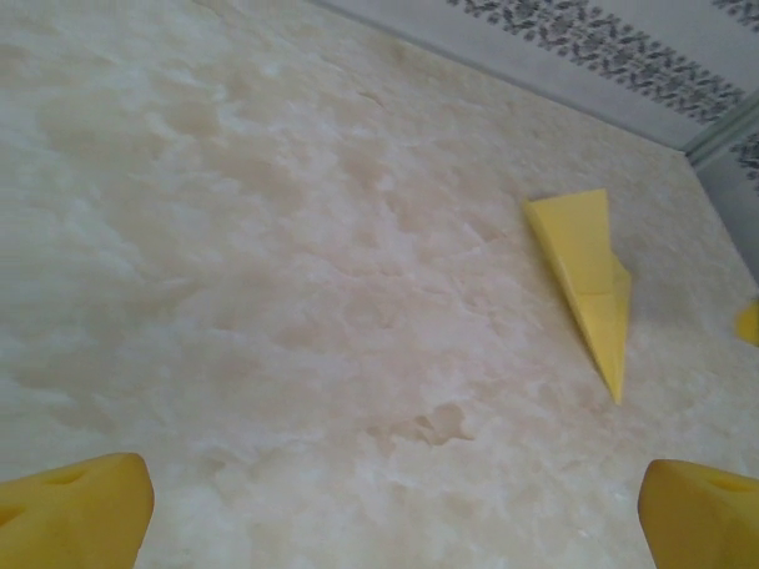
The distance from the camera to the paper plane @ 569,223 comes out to 17.6 inches.
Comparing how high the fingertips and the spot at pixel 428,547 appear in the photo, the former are higher.
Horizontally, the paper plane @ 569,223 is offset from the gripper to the right.
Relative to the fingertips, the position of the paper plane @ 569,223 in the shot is higher.
